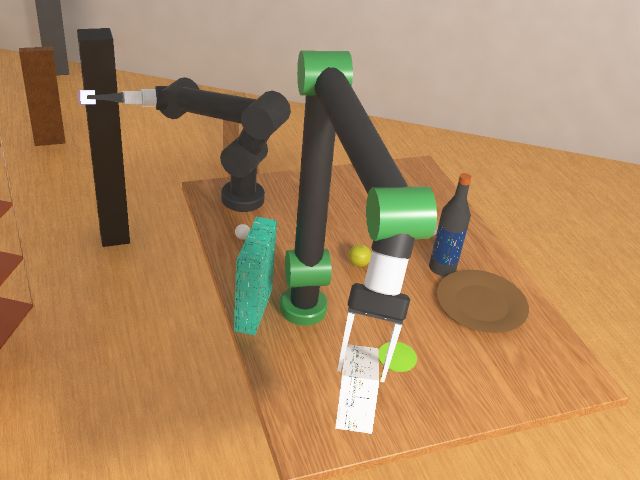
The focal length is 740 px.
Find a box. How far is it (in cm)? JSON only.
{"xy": [254, 275], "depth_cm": 166.1}
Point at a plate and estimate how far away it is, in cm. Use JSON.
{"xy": [483, 301], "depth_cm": 194.5}
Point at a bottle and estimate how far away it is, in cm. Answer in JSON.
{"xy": [451, 230], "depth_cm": 192.3}
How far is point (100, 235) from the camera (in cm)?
347.2
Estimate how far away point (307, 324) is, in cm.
181.2
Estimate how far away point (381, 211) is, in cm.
120.3
